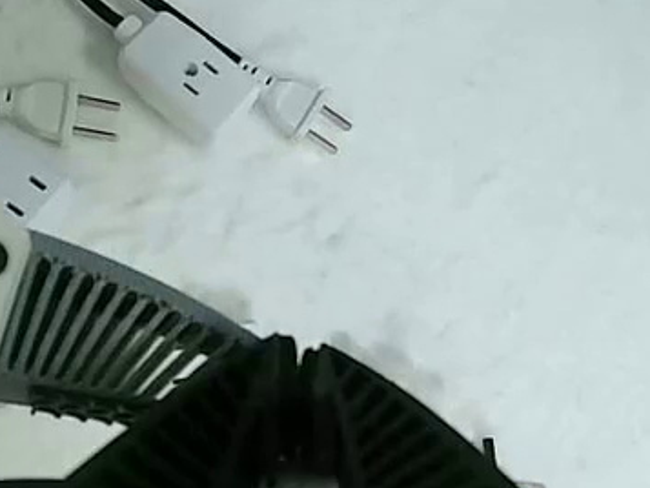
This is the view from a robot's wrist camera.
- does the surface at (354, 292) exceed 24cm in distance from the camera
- yes
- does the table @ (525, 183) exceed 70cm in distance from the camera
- no
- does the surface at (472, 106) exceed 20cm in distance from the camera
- yes
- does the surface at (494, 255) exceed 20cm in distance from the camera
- yes
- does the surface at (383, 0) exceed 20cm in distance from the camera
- yes
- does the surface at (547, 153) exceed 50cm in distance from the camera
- no
